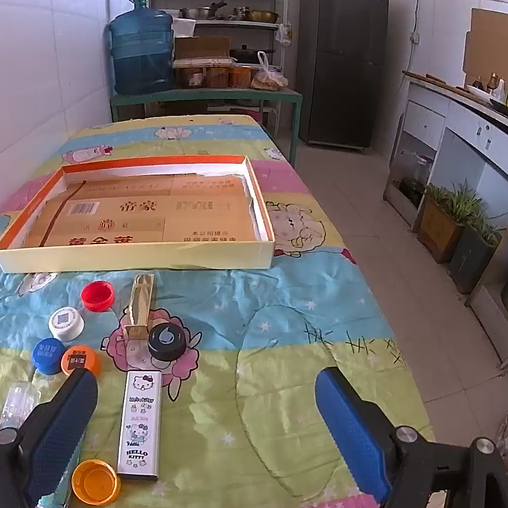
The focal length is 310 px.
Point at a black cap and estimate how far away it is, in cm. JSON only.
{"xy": [167, 339], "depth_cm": 23.1}
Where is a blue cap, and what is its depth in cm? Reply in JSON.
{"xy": [47, 355], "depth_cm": 21.5}
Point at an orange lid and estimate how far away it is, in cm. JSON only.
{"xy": [94, 481], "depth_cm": 15.8}
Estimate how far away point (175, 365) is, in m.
0.227
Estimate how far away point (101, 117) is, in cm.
98.8
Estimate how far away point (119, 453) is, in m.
0.167
